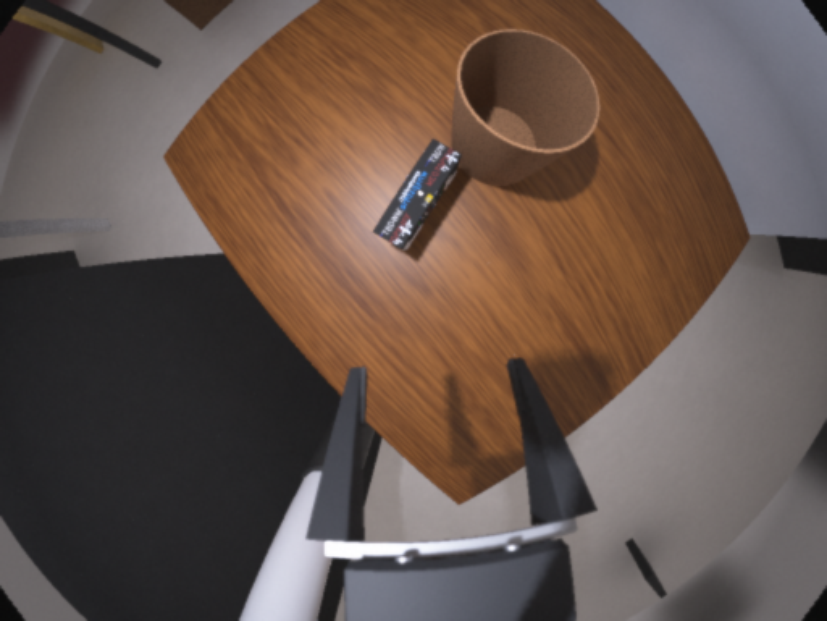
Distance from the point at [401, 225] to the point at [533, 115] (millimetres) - 209 millimeters
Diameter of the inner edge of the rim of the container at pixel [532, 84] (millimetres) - 112 millimeters
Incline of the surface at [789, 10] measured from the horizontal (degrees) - 90 deg
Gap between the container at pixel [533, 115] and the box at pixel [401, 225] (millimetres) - 7 millimeters
